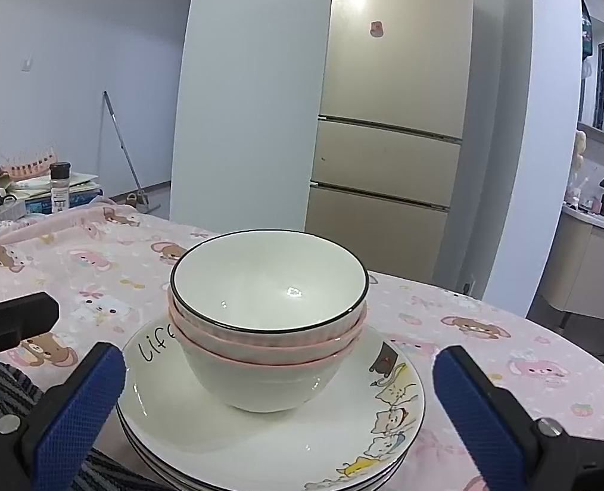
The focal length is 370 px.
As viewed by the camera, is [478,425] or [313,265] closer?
[478,425]

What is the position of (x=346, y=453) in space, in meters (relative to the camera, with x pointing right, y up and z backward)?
(0.029, -0.124, -0.192)

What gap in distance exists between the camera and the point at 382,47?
1142 mm

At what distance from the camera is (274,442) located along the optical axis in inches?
7.99

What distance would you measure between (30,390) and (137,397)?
8.3 cm

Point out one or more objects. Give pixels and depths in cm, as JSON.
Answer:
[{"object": "fridge door", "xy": [351, 0], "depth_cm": 110.8}, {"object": "top bowl", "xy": [269, 280], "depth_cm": 25.3}]

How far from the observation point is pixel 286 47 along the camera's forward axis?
66.98 inches

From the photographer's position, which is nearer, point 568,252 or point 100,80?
point 568,252

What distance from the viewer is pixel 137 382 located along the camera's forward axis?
0.684ft

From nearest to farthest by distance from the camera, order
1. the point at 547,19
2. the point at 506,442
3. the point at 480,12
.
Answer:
1. the point at 506,442
2. the point at 547,19
3. the point at 480,12

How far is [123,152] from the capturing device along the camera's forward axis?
3.134 m

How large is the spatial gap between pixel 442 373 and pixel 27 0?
3030mm

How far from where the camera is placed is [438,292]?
52.2 centimetres

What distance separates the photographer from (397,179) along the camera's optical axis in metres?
1.274

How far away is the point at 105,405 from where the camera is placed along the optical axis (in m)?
0.087

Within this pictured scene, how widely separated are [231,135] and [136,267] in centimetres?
160.7

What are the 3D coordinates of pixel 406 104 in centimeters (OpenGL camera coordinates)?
(37.4, 49.2, -118.7)

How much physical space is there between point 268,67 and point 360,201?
37.99 inches
